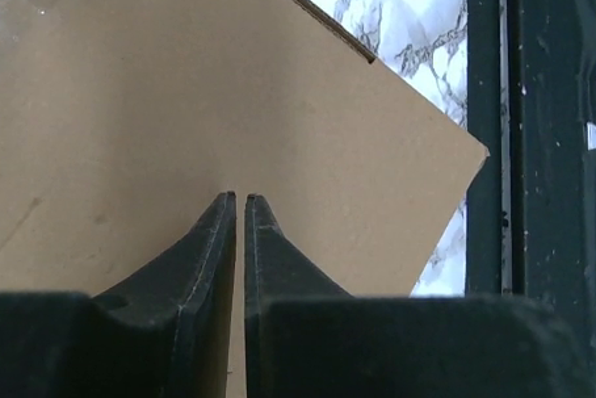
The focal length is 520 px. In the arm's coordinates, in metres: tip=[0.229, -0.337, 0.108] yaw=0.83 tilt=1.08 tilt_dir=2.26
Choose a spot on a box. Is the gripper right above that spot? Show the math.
Box: pixel (122, 76)
Going straight down, the gripper lands at: (223, 211)
Offset right in the picture: about -0.035 m
Offset up in the picture: about 0.044 m
Picture right, in the arm's axes = (cos(yaw), sin(yaw)) = (cos(0.83), sin(0.83)) = (0.675, 0.738)
Picture up, in the arm's axes = (-sin(yaw), cos(yaw)) = (-0.738, 0.675)
Move = offset right * picture right + offset up * picture up = -0.035 * (0.675, 0.738) + 0.044 * (-0.738, 0.675) = (-0.056, 0.004) m
New position = tip + move = (0.229, -0.337) + (-0.056, 0.004) = (0.173, -0.333) m
Distance to move = sqrt((-0.056)^2 + 0.004^2) = 0.056 m
Lined up (within 0.02 m)? 0.056 >= 0.02, so no
